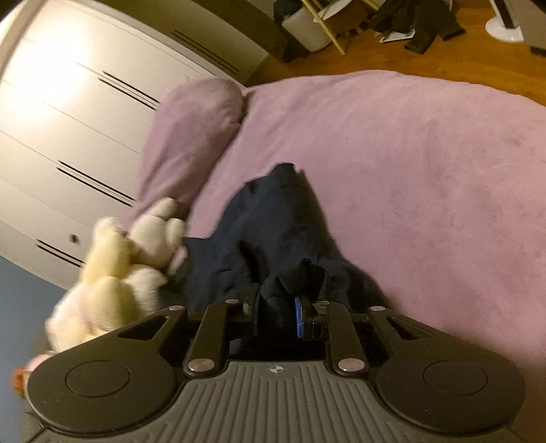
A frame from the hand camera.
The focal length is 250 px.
closest to lens, the spot at pixel x=278, y=393 or the spot at pixel x=445, y=47 ... the spot at pixel x=278, y=393
closest to lens, the spot at pixel x=474, y=328 or the spot at pixel x=426, y=280 ... the spot at pixel x=474, y=328
closest to lens, the spot at pixel x=453, y=239 or the spot at pixel x=151, y=381 ... the spot at pixel x=151, y=381
estimated depth of the spot at pixel x=405, y=304 ... 16.2 centimetres
